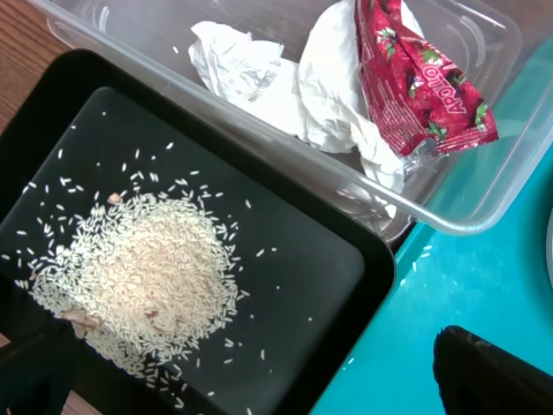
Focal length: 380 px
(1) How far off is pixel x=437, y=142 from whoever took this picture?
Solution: Estimated at 21.0 centimeters.
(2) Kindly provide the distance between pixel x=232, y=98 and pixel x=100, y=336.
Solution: They're about 19.4 centimeters apart.
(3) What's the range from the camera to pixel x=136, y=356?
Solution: I'd estimate 26.5 centimeters.
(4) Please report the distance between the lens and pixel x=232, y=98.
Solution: It's about 23.1 centimeters away.
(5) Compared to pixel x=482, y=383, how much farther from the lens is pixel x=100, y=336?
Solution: About 18.8 centimeters.
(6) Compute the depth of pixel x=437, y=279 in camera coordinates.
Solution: The depth is 26.5 centimeters.
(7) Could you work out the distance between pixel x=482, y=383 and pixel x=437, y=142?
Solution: Roughly 15.6 centimeters in a straight line.
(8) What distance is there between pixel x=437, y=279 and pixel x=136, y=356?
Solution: Estimated: 22.1 centimeters.
